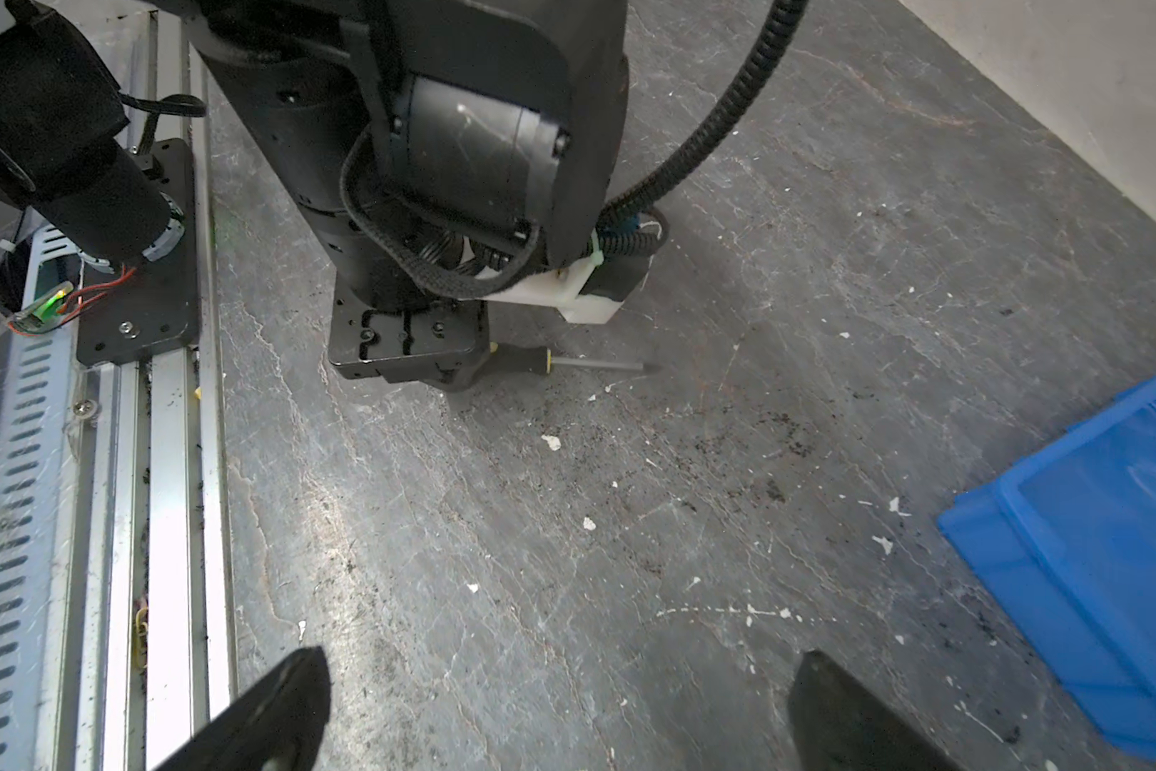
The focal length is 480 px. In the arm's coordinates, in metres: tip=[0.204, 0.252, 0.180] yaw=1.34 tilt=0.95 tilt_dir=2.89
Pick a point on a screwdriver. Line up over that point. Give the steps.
Screwdriver: pixel (556, 361)
Spot straight below the gripper: (549, 666)
Error right in the picture: about 0.002 m
Error up in the picture: about 0.168 m
Picture right, in the arm's axes = (cos(yaw), sin(yaw)) = (cos(1.34), sin(1.34)) = (0.229, 0.973)
Picture up, in the arm's axes = (-sin(yaw), cos(yaw)) = (-0.973, 0.229)
Move = error right * picture right + error up * picture up = 0.002 * (0.229, 0.973) + 0.168 * (-0.973, 0.229) = (-0.163, 0.040) m
New position = tip + move = (0.204, 0.252) + (-0.163, 0.040) = (0.041, 0.292) m
Distance to move = sqrt((-0.163)^2 + 0.040^2) = 0.168 m
Lined up before the move (within 0.02 m)? 0.168 >= 0.02, so no
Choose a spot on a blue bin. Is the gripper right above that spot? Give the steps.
Blue bin: pixel (1030, 597)
Spot straight below the gripper: (549, 666)
Error right in the picture: about 0.237 m
Error up in the picture: about 0.027 m
Picture right, in the arm's axes = (cos(yaw), sin(yaw)) = (cos(1.34), sin(1.34)) = (0.229, 0.973)
Picture up, in the arm's axes = (-sin(yaw), cos(yaw)) = (-0.973, 0.229)
Move = error right * picture right + error up * picture up = 0.237 * (0.229, 0.973) + 0.027 * (-0.973, 0.229) = (0.028, 0.237) m
New position = tip + move = (0.204, 0.252) + (0.028, 0.237) = (0.232, 0.489) m
Distance to move = sqrt(0.028^2 + 0.237^2) = 0.239 m
Lined up (within 0.02 m)? 0.239 >= 0.02, so no
